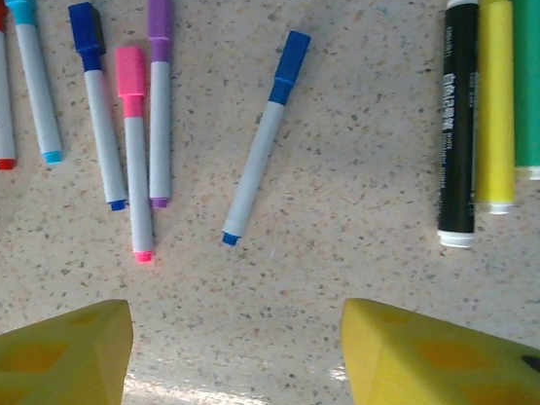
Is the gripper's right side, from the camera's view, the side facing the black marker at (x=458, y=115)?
yes
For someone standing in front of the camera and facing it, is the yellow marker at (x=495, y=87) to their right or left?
left
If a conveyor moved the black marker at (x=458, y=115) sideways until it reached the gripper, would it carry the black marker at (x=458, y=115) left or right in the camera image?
left
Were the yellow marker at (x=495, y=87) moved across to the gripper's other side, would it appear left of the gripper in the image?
yes
